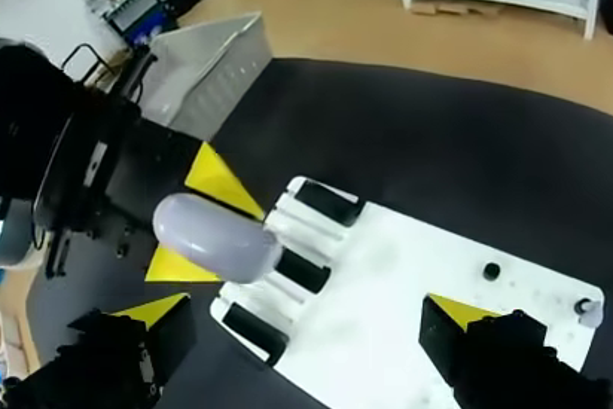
Is the breadth of the case smaller than 0.01 m? Return JSON.
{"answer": false}

Estimate depth: the case. Use m. Return JSON.
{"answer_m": 0.109}

